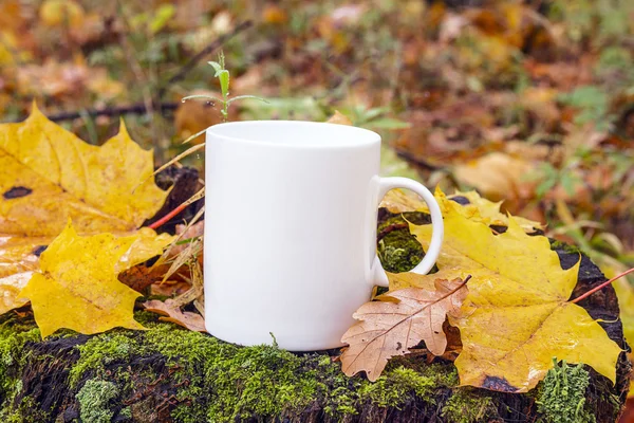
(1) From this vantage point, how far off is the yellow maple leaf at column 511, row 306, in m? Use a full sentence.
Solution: Looking through the camera, the yellow maple leaf at column 511, row 306 is about 0.440 meters away.
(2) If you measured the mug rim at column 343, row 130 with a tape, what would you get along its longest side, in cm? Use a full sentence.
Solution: Judging from the image, the mug rim at column 343, row 130 is about 8.0 centimeters long.
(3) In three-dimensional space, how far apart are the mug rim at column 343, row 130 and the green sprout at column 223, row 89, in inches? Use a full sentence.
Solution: The mug rim at column 343, row 130 and the green sprout at column 223, row 89 sit about 2.4 inches from each other.
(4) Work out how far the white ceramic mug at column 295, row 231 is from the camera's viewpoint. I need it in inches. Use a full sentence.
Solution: From the viewpoint of this photo, the white ceramic mug at column 295, row 231 is 16.2 inches away.
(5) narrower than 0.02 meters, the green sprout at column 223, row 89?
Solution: No
